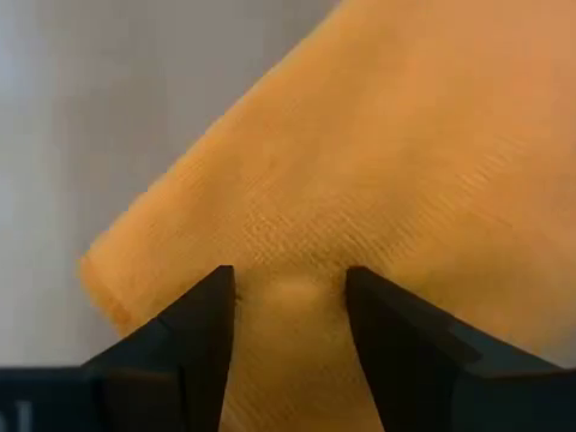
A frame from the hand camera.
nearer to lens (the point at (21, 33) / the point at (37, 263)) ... point at (37, 263)
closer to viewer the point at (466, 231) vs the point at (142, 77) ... point at (466, 231)
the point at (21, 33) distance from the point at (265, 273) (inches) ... 6.1
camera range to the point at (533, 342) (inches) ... 4.2
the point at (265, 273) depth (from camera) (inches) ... 4.5
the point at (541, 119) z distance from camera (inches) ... 4.5
